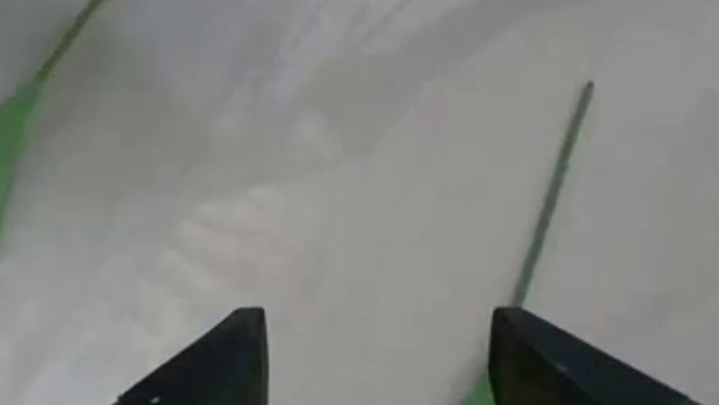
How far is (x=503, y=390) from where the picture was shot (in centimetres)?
9.9

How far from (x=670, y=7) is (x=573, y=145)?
0.537 ft

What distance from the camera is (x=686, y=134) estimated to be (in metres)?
0.46

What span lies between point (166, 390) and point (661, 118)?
1.433 feet

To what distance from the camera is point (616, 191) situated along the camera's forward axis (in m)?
0.42

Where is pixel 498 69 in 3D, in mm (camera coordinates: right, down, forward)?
(81, -78, 439)

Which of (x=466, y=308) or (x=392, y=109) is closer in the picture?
(x=466, y=308)

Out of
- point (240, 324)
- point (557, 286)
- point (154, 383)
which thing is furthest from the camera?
point (557, 286)

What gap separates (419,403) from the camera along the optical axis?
32.1cm

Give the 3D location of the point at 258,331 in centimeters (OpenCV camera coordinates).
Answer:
(-1.4, 1.7, 9.7)

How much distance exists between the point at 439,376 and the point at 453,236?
7.4cm

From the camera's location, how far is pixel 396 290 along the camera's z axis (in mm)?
346

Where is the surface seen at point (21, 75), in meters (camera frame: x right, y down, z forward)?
(-0.165, -0.062, 0.347)

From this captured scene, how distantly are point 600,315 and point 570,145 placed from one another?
103 mm

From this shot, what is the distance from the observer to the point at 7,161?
1.053 feet

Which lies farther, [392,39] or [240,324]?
[392,39]

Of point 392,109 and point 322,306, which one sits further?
point 392,109

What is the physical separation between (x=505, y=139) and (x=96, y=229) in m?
0.22

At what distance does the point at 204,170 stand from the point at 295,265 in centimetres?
6.4

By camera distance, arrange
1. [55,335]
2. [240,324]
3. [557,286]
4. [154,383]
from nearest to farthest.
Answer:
[154,383], [240,324], [55,335], [557,286]

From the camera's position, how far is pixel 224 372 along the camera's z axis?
0.266 ft

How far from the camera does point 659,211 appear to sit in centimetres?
41.8

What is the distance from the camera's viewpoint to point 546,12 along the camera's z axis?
1.566 ft
